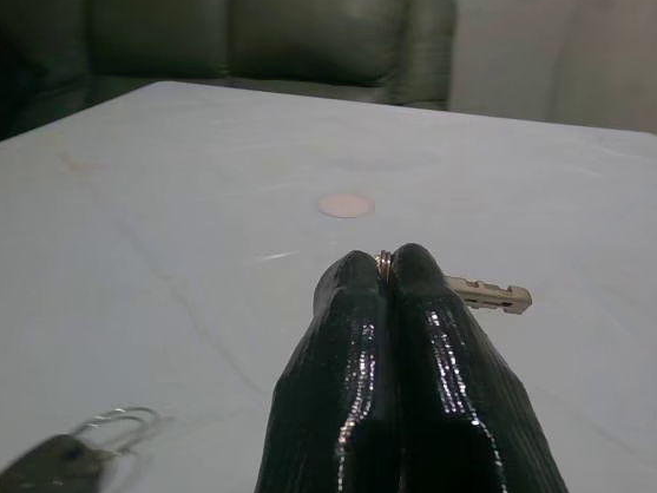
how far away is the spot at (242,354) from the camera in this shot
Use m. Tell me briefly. Approximately 0.236 metres.
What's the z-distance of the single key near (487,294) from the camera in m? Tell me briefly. Roughly 0.114 metres.
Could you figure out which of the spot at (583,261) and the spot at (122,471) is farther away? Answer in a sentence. The spot at (583,261) is more distant.
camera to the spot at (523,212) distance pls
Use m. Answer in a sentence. I'd estimate 0.400 metres.
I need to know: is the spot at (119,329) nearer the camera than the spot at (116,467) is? No.
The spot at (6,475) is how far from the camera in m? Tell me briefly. Looks like 0.167 metres.
